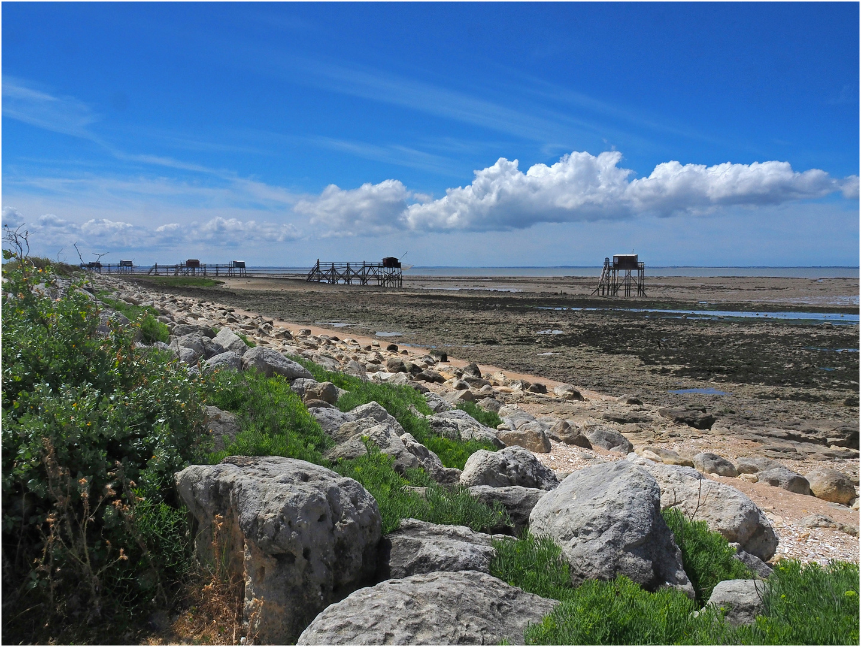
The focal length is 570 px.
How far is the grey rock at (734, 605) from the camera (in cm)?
346.9
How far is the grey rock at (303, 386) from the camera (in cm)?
780.5
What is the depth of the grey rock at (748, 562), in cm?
443.8
